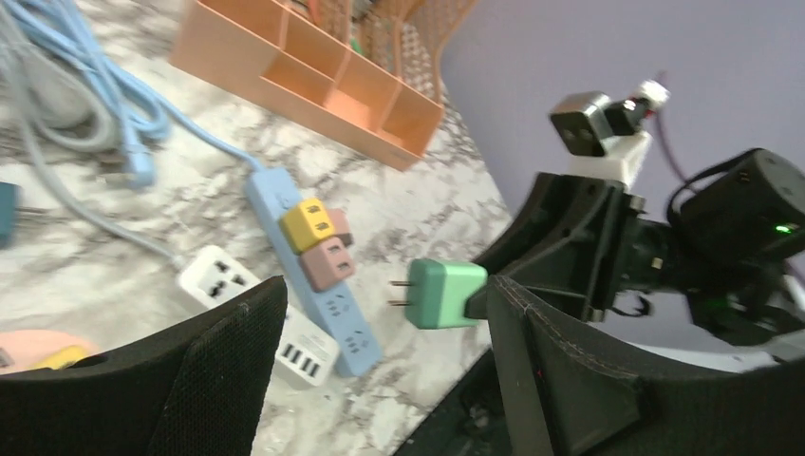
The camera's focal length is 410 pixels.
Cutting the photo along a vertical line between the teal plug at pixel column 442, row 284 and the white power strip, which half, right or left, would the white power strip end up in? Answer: left
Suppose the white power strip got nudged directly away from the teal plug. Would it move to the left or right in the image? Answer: left
